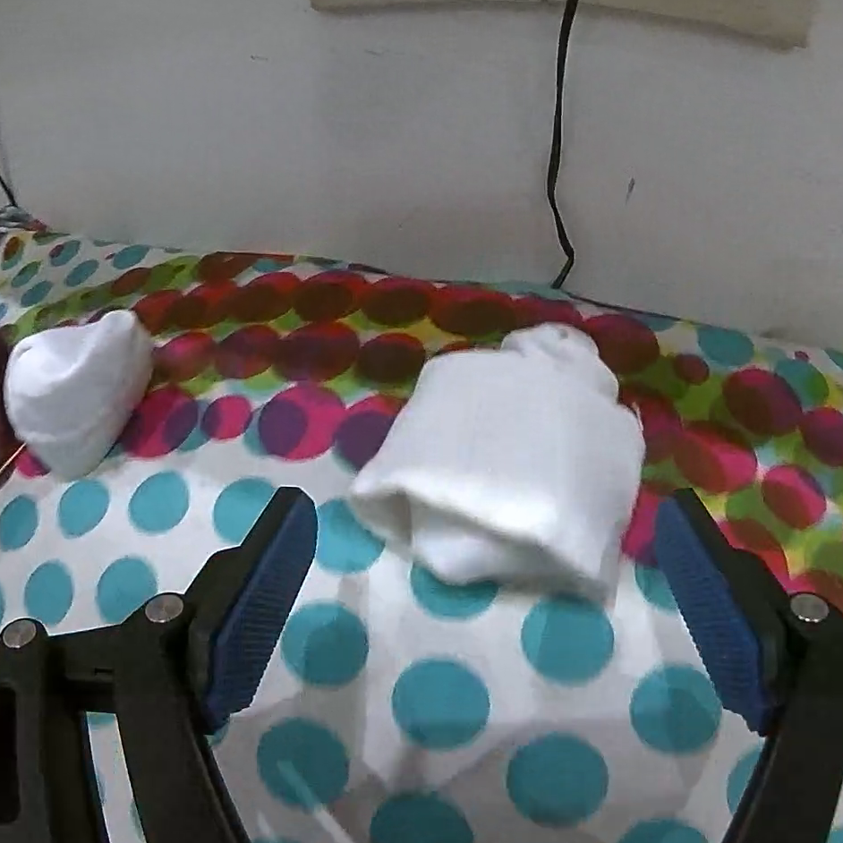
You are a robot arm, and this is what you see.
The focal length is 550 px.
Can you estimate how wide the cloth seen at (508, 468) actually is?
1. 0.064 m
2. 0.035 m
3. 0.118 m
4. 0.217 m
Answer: 1
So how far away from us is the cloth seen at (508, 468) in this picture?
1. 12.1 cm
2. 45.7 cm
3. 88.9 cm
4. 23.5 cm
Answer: 1
